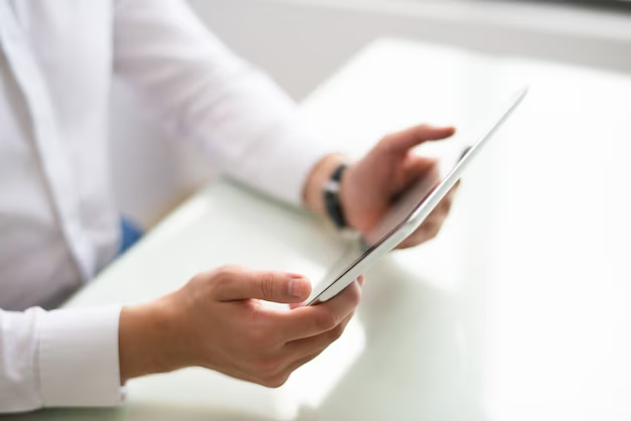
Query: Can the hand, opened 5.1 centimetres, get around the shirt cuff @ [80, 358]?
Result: no
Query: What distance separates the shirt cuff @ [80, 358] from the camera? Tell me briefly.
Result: Around 72.7 centimetres.
